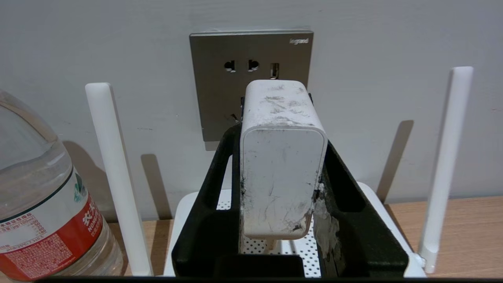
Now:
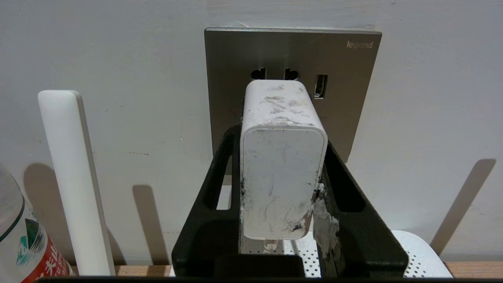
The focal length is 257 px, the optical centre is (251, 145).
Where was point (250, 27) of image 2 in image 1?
[222, 32]
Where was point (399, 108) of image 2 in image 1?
[336, 85]
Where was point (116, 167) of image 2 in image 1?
[128, 141]
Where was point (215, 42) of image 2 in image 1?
[198, 45]
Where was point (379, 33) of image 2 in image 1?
[312, 32]
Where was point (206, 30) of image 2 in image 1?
[190, 36]
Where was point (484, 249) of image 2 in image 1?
[417, 192]
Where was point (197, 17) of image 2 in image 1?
[183, 26]
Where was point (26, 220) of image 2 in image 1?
[76, 174]
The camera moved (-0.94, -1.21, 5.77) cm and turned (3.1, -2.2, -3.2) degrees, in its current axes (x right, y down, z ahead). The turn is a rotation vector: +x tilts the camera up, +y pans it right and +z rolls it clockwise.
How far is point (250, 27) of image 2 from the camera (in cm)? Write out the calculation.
Same point in image 1: (222, 32)
Lens distortion: small
With the camera's turn undone = (222, 32) rotated by (-3.1, 2.2, 3.2) degrees = (238, 47)
Parallax in y = 47 - 27 = 20 px
Pixels from centre = 47 - 145 = -98 px
Depth = (focal length × move down - pixels from centre × move ahead) / parallax = (257 × (-1.21) - (-98) × 5.77) / 20 = (-310.97 - (-565.46)) / 20 = 254.49 / 20 = 12.7 cm
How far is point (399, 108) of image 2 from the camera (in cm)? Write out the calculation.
Same point in image 1: (336, 85)
Lens distortion: small
With the camera's turn undone = (336, 85) rotated by (-3.1, 2.2, 3.2) degrees = (349, 104)
Parallax in x = 349 - 399 = -50 px
Pixels from centre = 349 - 251 = 98 px
Depth = (focal length × move right - pixels from centre × move ahead) / parallax = (257 × (-0.94) - 98 × 5.77) / (-50) = (-241.58 - 565.46) / (-50) = -807.04 / (-50) = 16.1 cm
